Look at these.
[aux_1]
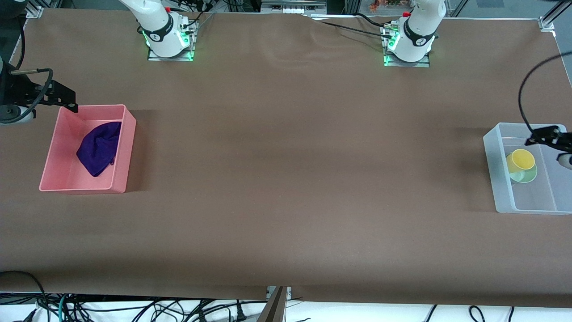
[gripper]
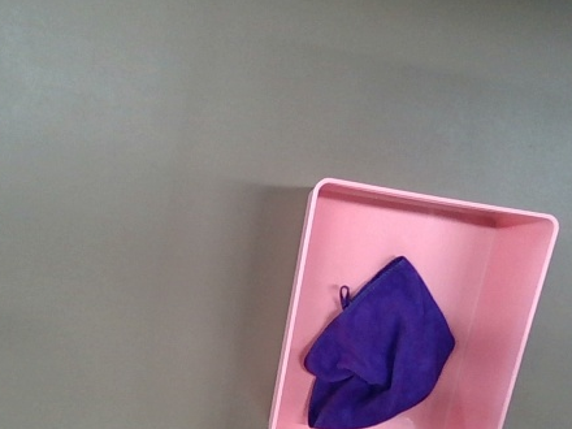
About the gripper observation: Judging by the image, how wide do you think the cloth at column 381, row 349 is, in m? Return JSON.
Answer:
{"estimate_m": 0.192}
